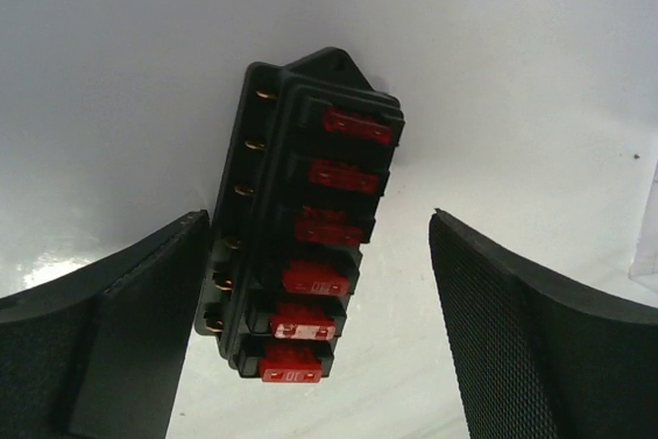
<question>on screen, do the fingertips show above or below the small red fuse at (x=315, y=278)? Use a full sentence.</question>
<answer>In the photo, the fingertips are above the small red fuse at (x=315, y=278).</answer>
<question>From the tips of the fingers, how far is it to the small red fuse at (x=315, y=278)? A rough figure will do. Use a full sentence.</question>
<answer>The Euclidean distance from the gripper fingertips to the small red fuse at (x=315, y=278) is 2 centimetres.</answer>
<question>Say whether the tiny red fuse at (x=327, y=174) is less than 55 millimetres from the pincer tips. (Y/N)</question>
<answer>Y</answer>
